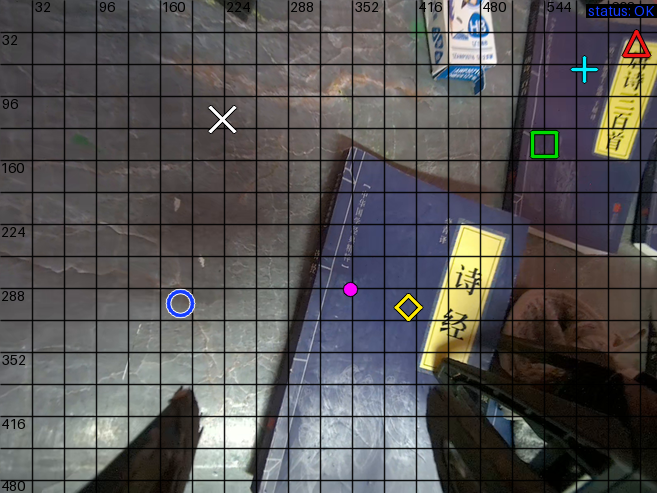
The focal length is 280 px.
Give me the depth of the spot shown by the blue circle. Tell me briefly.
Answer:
Close to 135 millimeters.
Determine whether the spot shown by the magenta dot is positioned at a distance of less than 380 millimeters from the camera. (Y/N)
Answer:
Y
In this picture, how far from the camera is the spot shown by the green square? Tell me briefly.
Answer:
246 millimeters, roughly.
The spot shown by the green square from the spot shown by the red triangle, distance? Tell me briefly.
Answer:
Approximately 118 millimeters.
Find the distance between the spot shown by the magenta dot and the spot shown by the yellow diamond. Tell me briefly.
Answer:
Roughly 43 millimeters.
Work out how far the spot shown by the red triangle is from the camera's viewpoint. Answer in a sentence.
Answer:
Its depth is about 254 millimeters.
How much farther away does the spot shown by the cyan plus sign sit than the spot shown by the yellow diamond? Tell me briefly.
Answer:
Estimated 74 millimeters.
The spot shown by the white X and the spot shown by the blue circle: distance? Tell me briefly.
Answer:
Looks like 91 millimeters.
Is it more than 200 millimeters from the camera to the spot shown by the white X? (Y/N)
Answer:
N
